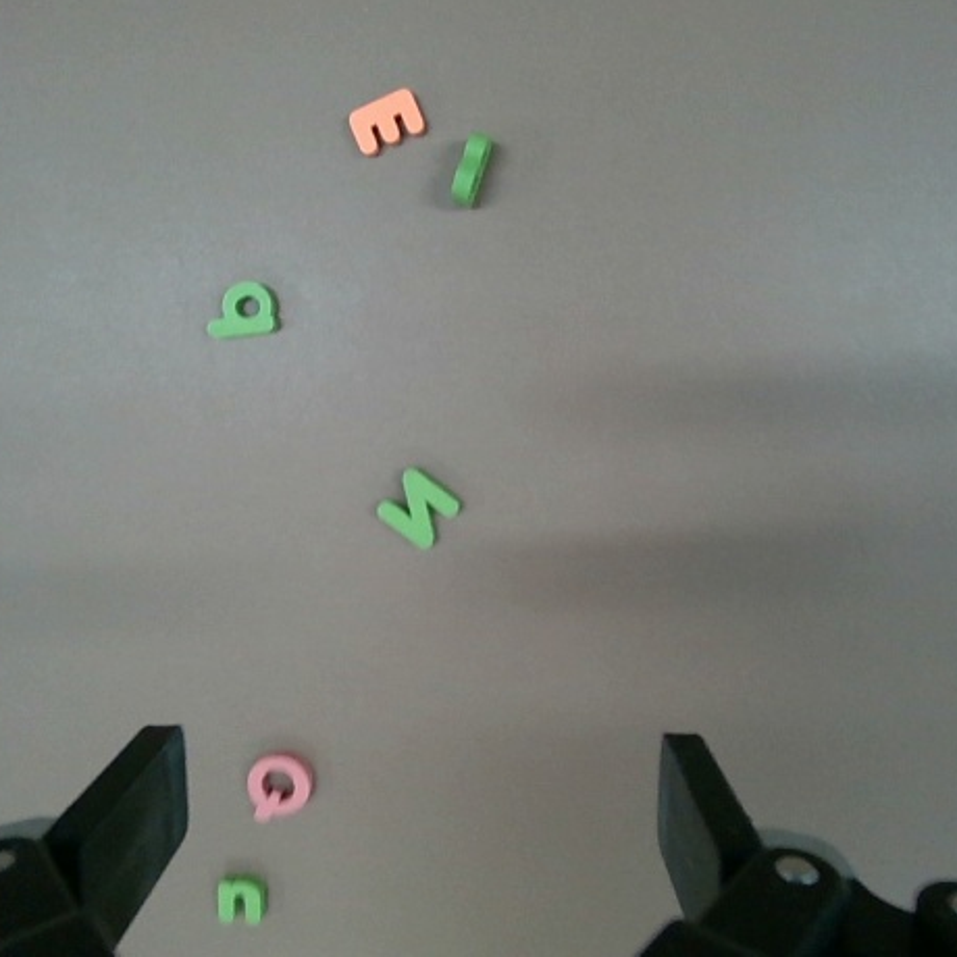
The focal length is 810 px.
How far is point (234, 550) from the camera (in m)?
0.41
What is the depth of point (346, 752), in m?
0.42
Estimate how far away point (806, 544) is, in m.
0.40
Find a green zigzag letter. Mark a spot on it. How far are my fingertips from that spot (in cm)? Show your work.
Where the fingertips would meet: at (424, 771), depth: about 16.4 cm
Green zigzag letter: at (423, 494), depth: about 39.3 cm
Forward = object depth - fingertip depth = 39.3 - 16.4 = 22.9 cm
Right of the fingertips: about -1.5 cm
Down from the fingertips: about -4.9 cm
Total distance = sqrt(forward^2 + right^2 + down^2) = sqrt(22.9^2 + (-1.5)^2 + (-4.9)^2) = 23.5 cm
